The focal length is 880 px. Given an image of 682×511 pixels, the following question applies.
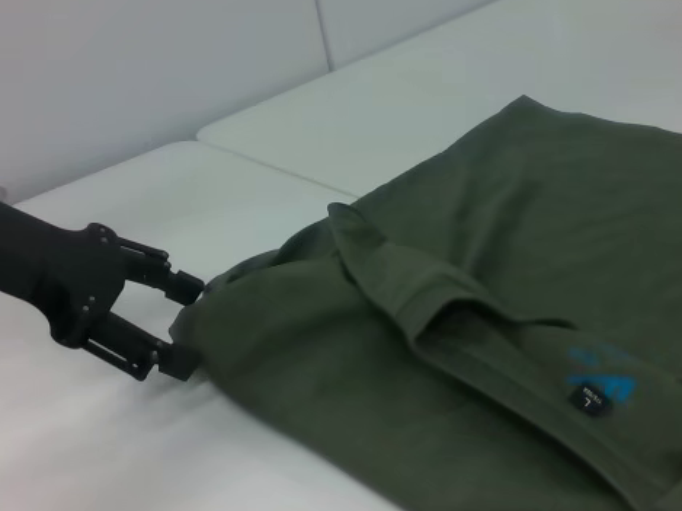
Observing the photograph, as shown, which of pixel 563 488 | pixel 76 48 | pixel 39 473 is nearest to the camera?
pixel 563 488

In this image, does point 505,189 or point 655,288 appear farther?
point 505,189

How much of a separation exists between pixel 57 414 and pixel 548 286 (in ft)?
0.98

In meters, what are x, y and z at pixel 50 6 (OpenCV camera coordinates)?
(-0.261, -0.224, 0.795)

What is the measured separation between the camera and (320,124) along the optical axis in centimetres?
86.6

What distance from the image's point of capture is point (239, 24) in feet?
2.99

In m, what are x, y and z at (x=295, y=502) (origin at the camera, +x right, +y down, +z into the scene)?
(-0.021, 0.115, 0.415)

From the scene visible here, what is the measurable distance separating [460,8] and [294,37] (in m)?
0.25

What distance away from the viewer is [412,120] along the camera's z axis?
82.6 cm

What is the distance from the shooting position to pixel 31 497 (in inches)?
17.96

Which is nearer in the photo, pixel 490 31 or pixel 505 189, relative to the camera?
pixel 505 189

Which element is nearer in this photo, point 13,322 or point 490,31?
point 13,322

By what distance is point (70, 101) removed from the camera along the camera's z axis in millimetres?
834

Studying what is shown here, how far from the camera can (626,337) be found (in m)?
0.47

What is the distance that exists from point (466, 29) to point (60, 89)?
491 mm

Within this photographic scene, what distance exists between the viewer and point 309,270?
540 mm

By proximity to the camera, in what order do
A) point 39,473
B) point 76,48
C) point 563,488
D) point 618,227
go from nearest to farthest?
1. point 563,488
2. point 39,473
3. point 618,227
4. point 76,48

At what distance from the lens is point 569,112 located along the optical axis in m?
0.77

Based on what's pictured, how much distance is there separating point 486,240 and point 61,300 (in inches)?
10.93

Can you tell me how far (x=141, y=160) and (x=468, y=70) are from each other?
351mm

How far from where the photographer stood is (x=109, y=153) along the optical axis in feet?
2.87

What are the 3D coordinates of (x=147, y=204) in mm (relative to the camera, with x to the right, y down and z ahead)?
(-168, -44, 768)

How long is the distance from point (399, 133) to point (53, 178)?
33.4 cm
